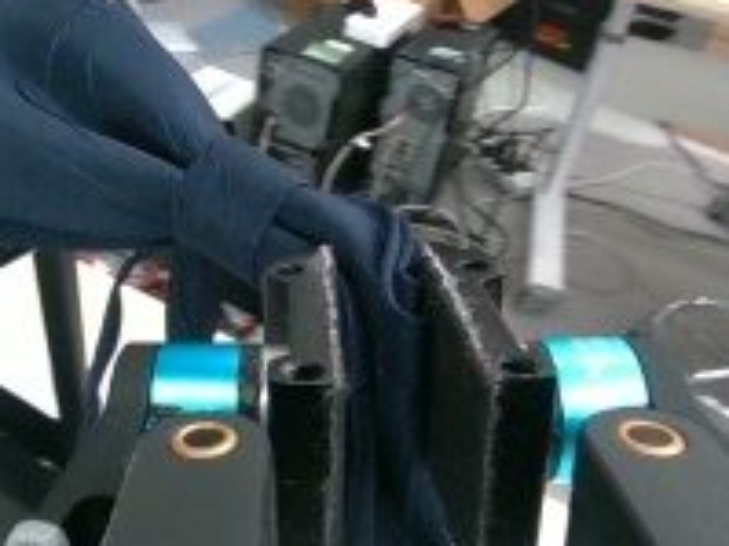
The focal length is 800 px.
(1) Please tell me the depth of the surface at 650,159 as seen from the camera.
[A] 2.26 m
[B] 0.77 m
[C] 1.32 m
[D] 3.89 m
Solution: [A]
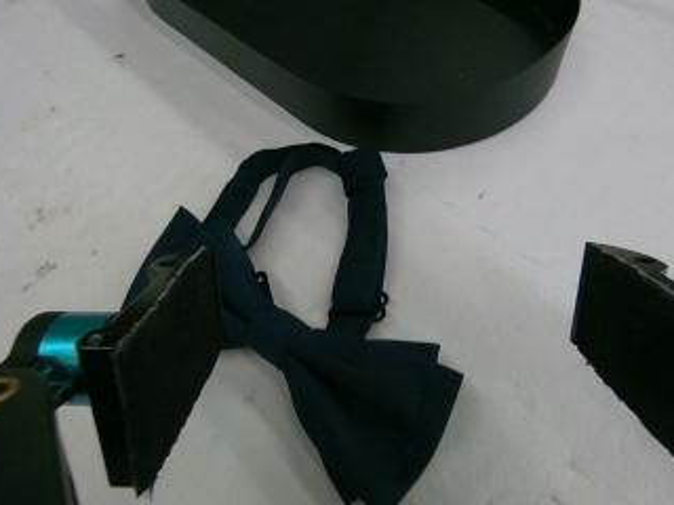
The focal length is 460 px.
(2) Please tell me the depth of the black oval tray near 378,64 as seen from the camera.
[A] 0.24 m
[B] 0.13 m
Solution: [A]
